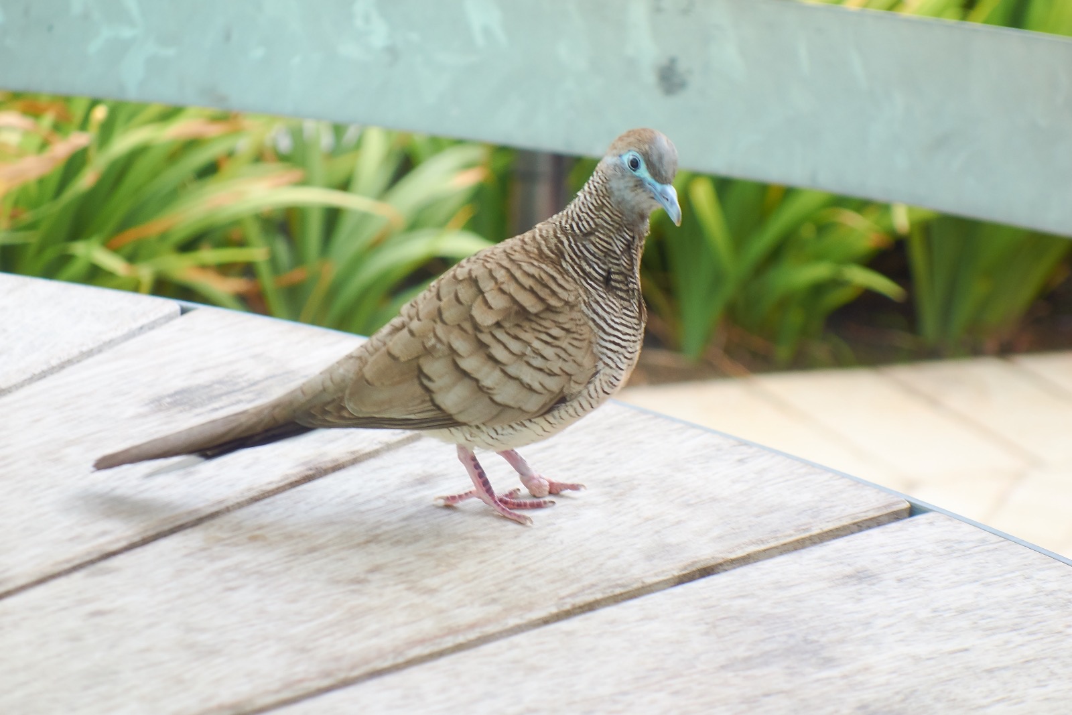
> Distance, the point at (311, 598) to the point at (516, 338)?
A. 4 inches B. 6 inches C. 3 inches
A.
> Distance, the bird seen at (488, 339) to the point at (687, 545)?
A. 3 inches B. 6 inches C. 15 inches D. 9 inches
A.
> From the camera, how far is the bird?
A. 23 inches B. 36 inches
A.
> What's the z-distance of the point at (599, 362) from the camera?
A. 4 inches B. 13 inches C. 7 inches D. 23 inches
D.
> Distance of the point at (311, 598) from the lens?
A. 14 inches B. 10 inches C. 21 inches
C.
